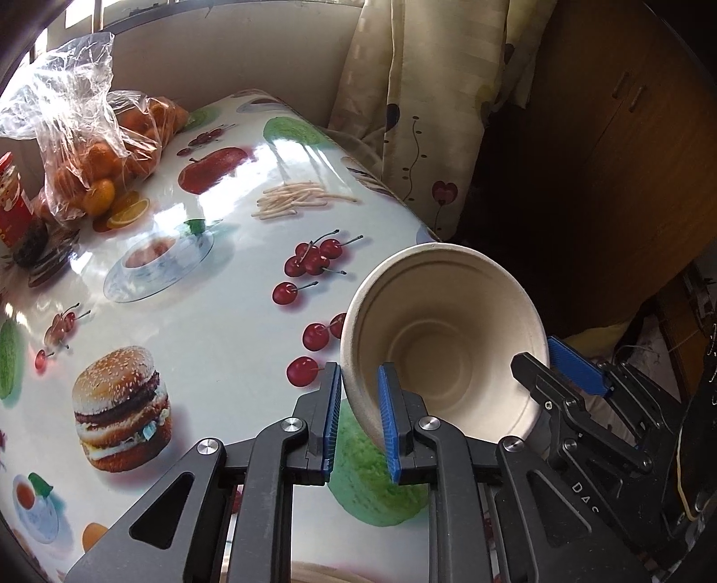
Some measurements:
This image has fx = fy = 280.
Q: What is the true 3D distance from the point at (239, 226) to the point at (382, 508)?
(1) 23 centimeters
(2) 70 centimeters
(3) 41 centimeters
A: 1
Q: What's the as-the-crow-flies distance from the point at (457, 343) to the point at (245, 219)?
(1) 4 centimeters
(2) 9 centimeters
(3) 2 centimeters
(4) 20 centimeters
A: 4
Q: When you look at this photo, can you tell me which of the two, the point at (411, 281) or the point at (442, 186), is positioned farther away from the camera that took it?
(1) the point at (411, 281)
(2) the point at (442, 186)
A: 2
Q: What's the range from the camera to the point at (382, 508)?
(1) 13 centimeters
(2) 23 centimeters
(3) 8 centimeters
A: 1
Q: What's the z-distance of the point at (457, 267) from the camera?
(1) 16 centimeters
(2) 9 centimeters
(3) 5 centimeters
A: 1
